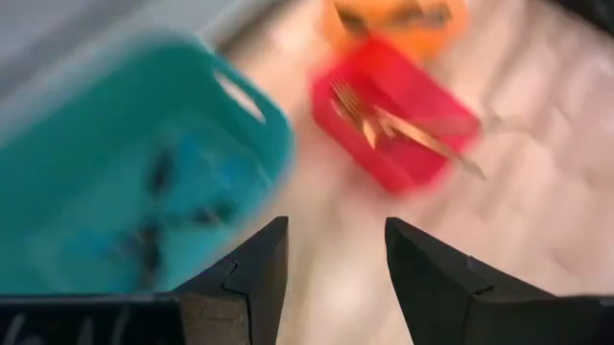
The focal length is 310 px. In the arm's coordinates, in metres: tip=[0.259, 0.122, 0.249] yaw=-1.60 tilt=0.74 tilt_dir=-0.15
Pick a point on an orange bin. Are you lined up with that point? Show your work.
Orange bin: at (418, 24)
Where the gripper would land, going straight down: (296, 279)
Gap right in the picture: about 0.169 m
Gap up in the picture: about 0.345 m
Picture right, in the arm's axes = (cos(yaw), sin(yaw)) = (cos(-1.60), sin(-1.60)) = (-0.029, -1.000)
Picture up, in the arm's axes = (-sin(yaw), cos(yaw)) = (1.000, -0.029)
Move = gap right * picture right + gap up * picture up = 0.169 * (-0.029, -1.000) + 0.345 * (1.000, -0.029) = (0.340, -0.179) m
Target = tip + move = (0.259, 0.122) + (0.340, -0.179) = (0.599, -0.057) m
Length of the move = sqrt(0.340^2 + (-0.179)^2) = 0.384 m
Lined up (within 0.02 m)? 0.384 >= 0.02, so no
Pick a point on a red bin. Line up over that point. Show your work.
Red bin: at (389, 81)
Where the gripper would land, going straight down: (296, 279)
Gap right in the picture: about 0.122 m
Gap up in the picture: about 0.255 m
Picture right, in the arm's axes = (cos(yaw), sin(yaw)) = (cos(-1.60), sin(-1.60)) = (-0.029, -1.000)
Picture up, in the arm's axes = (-sin(yaw), cos(yaw)) = (1.000, -0.029)
Move = gap right * picture right + gap up * picture up = 0.122 * (-0.029, -1.000) + 0.255 * (1.000, -0.029) = (0.251, -0.129) m
Target = tip + move = (0.259, 0.122) + (0.251, -0.129) = (0.510, -0.007) m
Length of the move = sqrt(0.251^2 + (-0.129)^2) = 0.282 m
Lined up before the move (within 0.02 m)? 0.282 >= 0.02, so no
